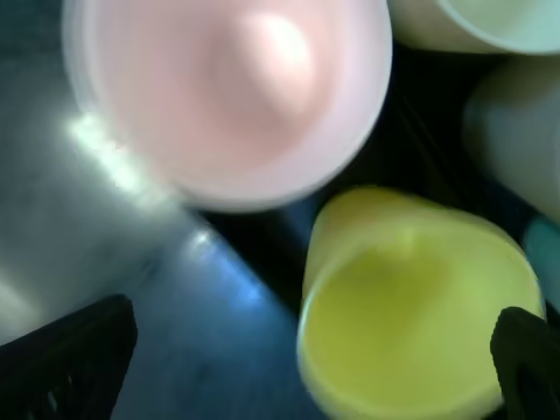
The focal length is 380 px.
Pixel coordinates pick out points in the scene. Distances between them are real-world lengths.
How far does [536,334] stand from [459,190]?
126 millimetres

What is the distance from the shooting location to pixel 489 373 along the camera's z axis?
0.13m

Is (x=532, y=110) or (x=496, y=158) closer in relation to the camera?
(x=532, y=110)

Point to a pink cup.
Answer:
(226, 93)

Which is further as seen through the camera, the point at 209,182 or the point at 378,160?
the point at 378,160

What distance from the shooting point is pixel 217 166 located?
0.11 m

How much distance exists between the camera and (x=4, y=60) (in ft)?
0.59

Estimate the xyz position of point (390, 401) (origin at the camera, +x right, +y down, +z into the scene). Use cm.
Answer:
(4.0, 6.9, 13.3)

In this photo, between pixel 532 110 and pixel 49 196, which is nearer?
pixel 532 110

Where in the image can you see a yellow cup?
[419,305]

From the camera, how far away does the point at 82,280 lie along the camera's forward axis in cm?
20.5

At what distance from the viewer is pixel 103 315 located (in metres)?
0.09

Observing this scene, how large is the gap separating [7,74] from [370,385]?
211mm

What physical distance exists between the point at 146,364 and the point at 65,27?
0.18 meters

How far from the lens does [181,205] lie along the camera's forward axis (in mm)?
199

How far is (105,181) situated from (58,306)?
0.244 feet

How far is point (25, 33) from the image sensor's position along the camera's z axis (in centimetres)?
17.8

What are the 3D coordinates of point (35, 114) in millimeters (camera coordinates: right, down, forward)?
(-118, -46, 186)

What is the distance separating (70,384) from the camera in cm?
7.4
